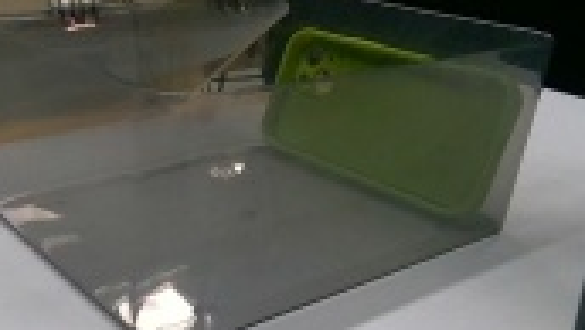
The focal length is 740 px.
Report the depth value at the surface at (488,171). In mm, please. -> 373
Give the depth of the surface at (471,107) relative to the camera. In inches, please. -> 13.4
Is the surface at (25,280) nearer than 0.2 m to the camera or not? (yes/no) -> No
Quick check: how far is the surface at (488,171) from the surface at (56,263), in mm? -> 206
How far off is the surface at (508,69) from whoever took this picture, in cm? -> 35.2
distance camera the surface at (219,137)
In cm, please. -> 24.5
